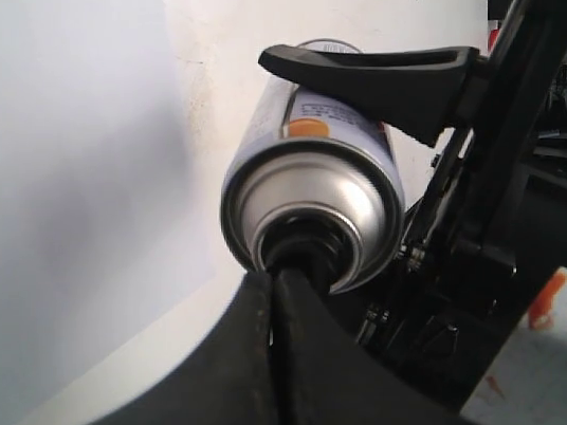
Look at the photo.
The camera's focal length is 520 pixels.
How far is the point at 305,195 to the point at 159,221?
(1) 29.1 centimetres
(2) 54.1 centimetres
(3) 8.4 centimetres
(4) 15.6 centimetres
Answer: 4
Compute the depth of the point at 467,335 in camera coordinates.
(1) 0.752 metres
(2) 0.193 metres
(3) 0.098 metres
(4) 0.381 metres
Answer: 2
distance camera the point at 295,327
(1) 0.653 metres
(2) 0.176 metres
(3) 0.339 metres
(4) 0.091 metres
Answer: 4
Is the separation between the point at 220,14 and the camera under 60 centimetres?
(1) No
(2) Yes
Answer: 2
